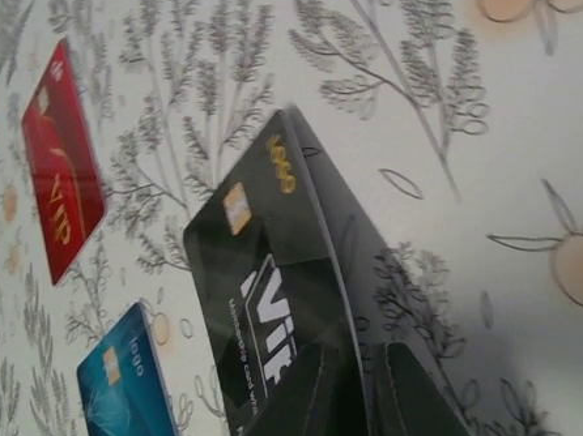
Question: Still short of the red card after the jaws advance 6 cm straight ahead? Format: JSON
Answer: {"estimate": true}

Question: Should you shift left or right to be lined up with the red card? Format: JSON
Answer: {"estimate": "left"}

